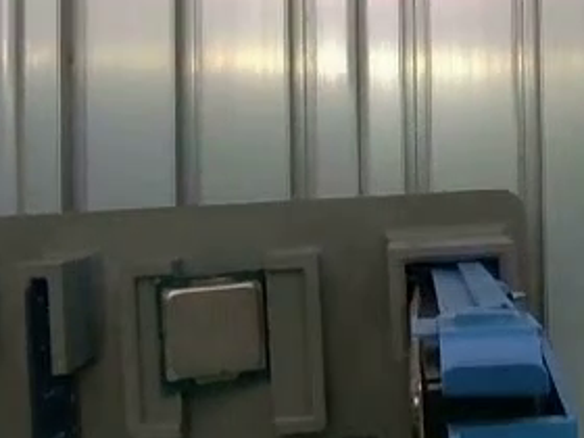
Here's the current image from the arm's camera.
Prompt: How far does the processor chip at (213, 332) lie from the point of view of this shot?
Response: Around 28.1 cm.

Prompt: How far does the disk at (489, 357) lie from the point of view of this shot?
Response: Around 12.8 cm.

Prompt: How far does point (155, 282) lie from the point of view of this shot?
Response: Around 28.3 cm.

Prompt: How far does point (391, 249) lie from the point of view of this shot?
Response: Around 25.1 cm.

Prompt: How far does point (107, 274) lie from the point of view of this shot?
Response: Around 29.3 cm.

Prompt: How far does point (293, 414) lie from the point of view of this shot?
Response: Around 28.1 cm.

